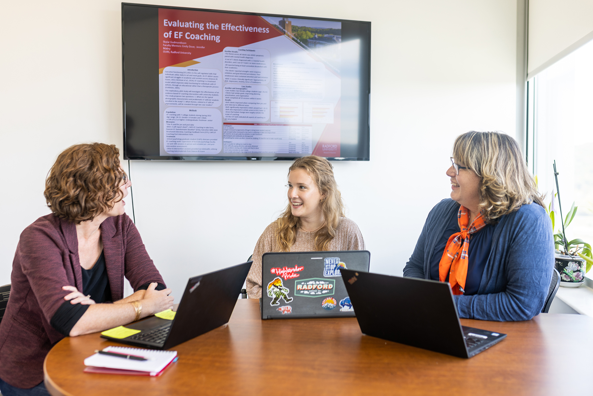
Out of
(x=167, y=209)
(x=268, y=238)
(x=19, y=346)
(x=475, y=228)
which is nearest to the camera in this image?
(x=19, y=346)

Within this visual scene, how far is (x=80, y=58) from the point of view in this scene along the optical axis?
2.44m

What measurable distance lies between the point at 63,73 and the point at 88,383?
2.10 meters

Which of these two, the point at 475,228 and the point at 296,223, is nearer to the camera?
the point at 475,228

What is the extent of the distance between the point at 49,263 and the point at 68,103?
147 centimetres

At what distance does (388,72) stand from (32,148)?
234cm

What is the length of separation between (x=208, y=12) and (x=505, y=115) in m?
2.18

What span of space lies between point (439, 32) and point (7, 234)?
10.2 ft

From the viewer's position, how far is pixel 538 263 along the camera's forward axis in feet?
4.77

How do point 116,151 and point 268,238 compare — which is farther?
point 268,238

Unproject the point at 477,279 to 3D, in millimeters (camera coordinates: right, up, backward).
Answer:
(722, -325, -1609)

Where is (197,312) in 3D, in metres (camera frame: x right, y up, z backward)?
(-0.29, -0.34, -1.19)

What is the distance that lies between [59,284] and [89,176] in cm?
39

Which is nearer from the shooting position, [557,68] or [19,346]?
[19,346]

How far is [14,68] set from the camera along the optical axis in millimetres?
2373

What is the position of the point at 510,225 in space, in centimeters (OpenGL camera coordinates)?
(82, -10, -154)

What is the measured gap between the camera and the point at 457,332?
41.6 inches

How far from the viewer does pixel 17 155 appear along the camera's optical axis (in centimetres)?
241

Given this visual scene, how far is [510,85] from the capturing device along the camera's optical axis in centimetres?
291

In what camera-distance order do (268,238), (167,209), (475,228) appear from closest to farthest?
(475,228)
(268,238)
(167,209)

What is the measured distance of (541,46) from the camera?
8.68 feet

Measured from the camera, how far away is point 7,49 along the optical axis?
2.36m

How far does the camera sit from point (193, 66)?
2525 millimetres
